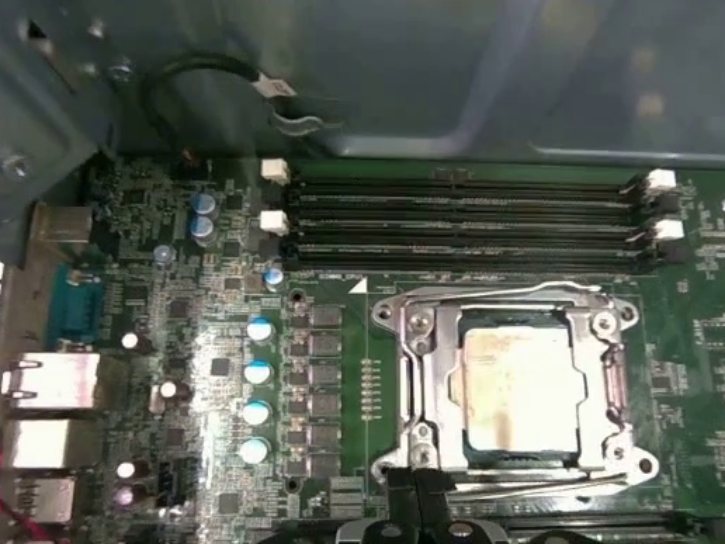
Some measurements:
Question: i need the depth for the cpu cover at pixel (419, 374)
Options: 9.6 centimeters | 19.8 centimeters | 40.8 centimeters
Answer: 19.8 centimeters

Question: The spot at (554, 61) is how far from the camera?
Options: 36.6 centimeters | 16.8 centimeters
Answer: 16.8 centimeters

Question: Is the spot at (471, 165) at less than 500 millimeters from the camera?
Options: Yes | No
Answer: Yes

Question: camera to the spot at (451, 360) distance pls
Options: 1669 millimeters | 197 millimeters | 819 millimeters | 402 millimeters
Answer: 197 millimeters

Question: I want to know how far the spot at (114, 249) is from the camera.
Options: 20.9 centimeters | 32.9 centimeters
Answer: 20.9 centimeters

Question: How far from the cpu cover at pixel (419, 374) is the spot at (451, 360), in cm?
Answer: 1.3 centimeters

